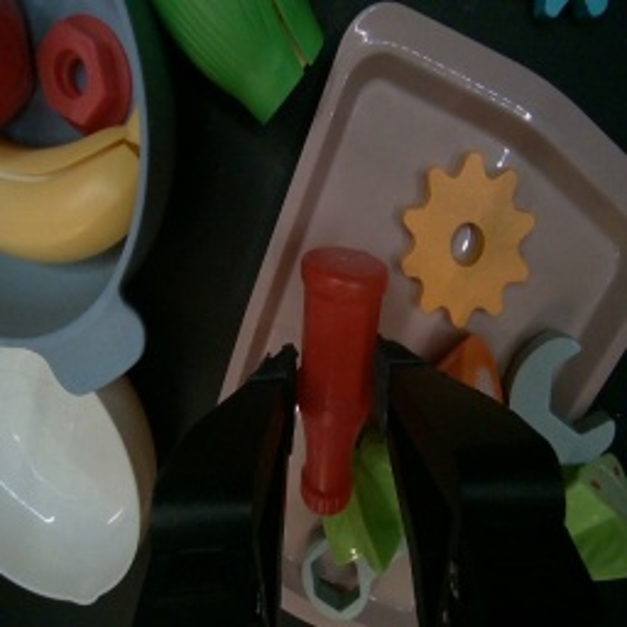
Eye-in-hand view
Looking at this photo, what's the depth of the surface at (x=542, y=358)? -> It's 145 mm away.
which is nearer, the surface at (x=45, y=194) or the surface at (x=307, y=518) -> The surface at (x=45, y=194) sits closer.
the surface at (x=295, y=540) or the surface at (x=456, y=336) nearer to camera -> The surface at (x=456, y=336), I think.
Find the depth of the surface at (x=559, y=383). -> The surface at (x=559, y=383) sits about 155 mm away.
